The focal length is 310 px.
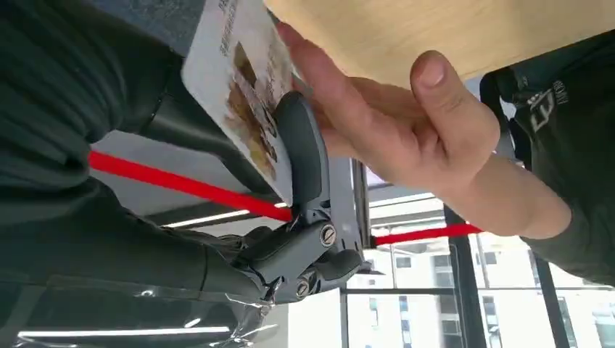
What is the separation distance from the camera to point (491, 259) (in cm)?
288.2

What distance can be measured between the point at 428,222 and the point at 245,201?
2.83 meters

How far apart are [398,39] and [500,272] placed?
10.066 feet

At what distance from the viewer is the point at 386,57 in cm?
47.4

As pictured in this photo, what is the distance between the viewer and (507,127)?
88.0 cm

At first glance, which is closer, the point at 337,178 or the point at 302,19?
the point at 302,19

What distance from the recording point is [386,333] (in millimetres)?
3081

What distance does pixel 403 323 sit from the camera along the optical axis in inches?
119.35

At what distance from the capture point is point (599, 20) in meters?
0.42

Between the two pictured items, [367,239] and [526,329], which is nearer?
[367,239]

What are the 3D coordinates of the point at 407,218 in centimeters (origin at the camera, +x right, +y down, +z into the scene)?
(109.0, 46.7, 345.0)

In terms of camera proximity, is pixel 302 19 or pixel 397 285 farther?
pixel 397 285

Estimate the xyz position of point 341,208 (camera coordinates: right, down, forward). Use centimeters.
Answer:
(13.6, 13.0, 126.2)

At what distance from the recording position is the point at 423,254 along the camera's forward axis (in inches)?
123.91

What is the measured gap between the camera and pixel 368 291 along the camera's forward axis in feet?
10.76

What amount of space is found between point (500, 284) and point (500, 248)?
0.32 meters

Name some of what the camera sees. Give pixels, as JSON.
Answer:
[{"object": "card", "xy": [239, 80]}]

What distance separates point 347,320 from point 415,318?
2.330 ft
